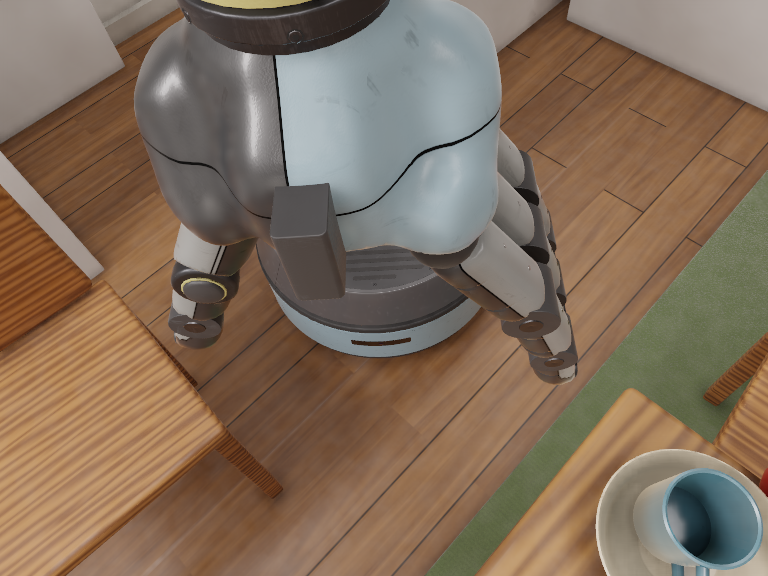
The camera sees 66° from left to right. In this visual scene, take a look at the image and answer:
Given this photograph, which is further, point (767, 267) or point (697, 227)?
point (697, 227)

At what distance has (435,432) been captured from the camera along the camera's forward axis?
55.36 inches

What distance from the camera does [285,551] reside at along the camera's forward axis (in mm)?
1296

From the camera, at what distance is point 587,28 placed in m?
2.105

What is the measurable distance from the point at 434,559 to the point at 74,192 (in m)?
1.545

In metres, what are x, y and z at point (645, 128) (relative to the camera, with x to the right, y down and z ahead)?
(0.814, -0.497, 1.848)

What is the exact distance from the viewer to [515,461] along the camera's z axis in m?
1.357

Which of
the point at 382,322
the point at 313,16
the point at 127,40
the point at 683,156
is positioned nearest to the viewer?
the point at 313,16

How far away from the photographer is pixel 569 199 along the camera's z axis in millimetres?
1729

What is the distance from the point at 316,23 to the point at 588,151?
1.837m

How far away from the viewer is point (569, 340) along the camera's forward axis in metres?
0.255

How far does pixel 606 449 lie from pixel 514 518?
70.4cm

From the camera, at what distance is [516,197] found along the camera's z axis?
235 mm

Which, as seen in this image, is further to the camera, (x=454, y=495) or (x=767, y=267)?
(x=767, y=267)

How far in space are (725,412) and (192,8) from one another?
4.970 feet

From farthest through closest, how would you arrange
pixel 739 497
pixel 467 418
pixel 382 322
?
1. pixel 467 418
2. pixel 382 322
3. pixel 739 497

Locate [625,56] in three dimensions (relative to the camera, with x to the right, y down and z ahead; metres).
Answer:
(0.823, -0.789, 2.024)

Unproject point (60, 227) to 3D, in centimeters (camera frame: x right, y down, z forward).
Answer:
(-83.8, -15.7, 153.7)

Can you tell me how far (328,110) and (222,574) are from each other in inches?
53.40

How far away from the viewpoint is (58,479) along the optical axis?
36.92 inches

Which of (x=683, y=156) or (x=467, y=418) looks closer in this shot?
(x=467, y=418)

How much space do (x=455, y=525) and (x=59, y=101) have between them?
1935mm

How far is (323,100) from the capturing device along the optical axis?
0.147m
